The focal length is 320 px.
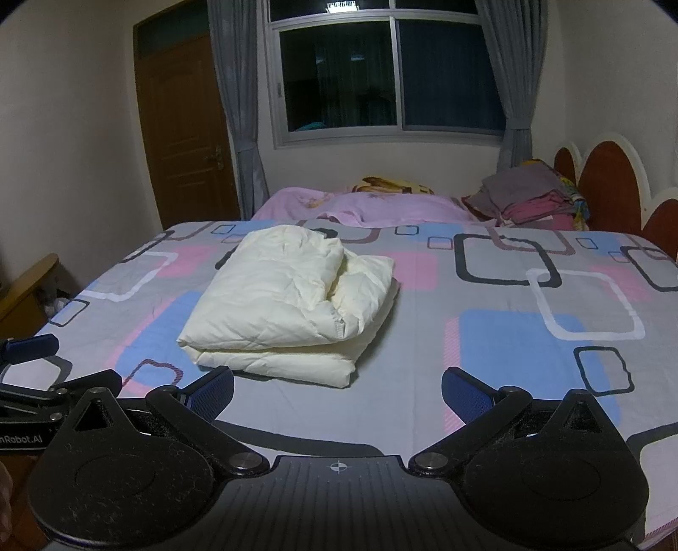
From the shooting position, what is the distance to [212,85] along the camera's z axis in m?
1.772

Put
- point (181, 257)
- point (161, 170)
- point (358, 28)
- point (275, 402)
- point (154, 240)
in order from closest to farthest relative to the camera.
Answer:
1. point (275, 402)
2. point (181, 257)
3. point (154, 240)
4. point (358, 28)
5. point (161, 170)

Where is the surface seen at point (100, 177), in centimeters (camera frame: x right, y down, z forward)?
(-183.5, -88.1, 179.3)

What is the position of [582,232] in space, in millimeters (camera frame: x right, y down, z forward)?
(748, -181, 736)

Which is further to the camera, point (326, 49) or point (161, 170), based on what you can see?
point (161, 170)

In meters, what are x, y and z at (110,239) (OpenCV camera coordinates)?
(-1.818, -0.421, 2.008)

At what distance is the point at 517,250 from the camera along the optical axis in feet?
2.137

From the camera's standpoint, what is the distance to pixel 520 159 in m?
1.745

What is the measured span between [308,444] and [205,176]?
7.728 feet

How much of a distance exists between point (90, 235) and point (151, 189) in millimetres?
715

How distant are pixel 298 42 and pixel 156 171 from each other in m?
1.542

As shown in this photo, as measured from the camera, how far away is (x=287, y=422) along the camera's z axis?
335 millimetres

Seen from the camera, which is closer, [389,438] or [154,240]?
[389,438]

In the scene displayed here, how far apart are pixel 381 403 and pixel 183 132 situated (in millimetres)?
2471

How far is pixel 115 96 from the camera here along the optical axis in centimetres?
169.0

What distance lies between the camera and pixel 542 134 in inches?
64.46

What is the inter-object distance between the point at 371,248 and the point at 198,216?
211.8 centimetres

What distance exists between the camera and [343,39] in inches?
64.63

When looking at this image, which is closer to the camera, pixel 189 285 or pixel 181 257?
pixel 189 285

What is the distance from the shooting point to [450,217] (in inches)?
40.32

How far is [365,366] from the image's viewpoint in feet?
1.312

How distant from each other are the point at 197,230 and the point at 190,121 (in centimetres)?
164.7

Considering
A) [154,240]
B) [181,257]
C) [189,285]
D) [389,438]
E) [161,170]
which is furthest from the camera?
[161,170]
